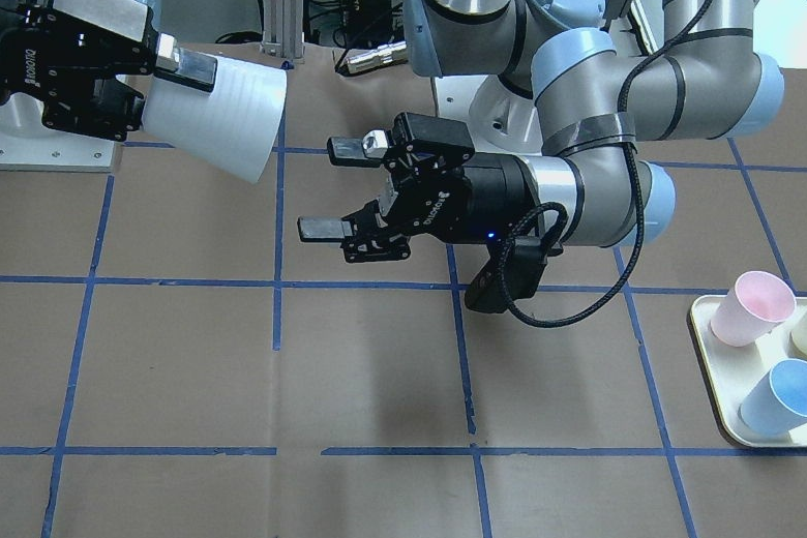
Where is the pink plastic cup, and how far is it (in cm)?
(757, 302), 93.8 cm
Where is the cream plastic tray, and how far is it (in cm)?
(771, 391), 84.7 cm
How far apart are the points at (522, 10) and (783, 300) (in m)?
0.49
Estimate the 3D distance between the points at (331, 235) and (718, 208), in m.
0.76
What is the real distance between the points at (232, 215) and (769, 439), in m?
0.75
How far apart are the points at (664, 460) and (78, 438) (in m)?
0.70
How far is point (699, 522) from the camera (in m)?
0.83
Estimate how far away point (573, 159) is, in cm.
61.1
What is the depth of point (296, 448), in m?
0.85
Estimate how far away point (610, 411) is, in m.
0.90
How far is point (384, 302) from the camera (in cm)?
96.0
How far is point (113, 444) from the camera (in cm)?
84.5
